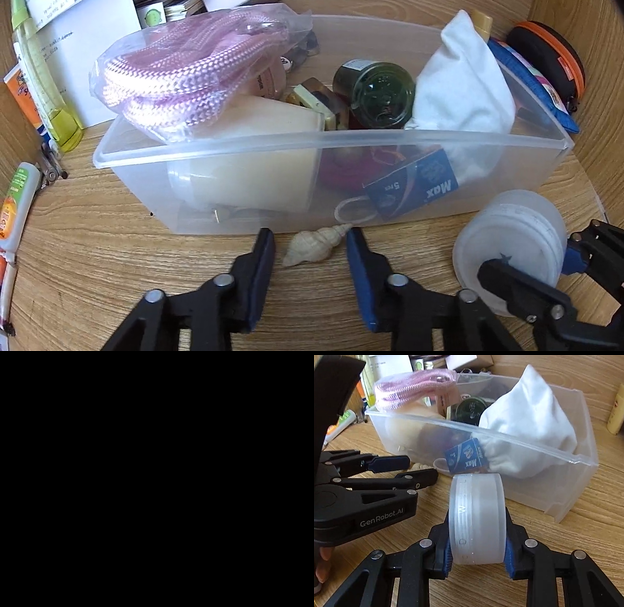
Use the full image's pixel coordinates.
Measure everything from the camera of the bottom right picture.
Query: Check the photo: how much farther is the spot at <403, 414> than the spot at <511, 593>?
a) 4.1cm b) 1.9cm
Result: a
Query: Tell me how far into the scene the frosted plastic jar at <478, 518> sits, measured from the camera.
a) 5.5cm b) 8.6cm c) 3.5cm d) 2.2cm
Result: b
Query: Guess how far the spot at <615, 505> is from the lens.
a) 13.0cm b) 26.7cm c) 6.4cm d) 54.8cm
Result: a
